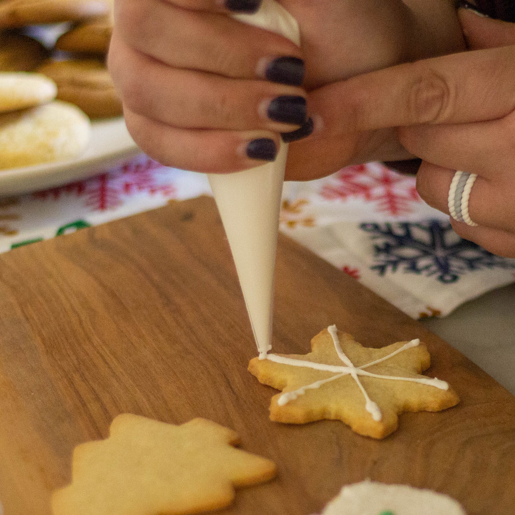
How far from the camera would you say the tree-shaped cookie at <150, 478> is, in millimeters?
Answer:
445 mm
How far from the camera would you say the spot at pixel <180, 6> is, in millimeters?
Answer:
450 mm
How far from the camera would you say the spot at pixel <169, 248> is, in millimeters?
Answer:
602 mm
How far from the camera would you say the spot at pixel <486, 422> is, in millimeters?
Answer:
492 mm
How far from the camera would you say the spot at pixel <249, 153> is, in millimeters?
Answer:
467 mm
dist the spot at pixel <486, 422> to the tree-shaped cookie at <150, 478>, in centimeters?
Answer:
13.2 cm
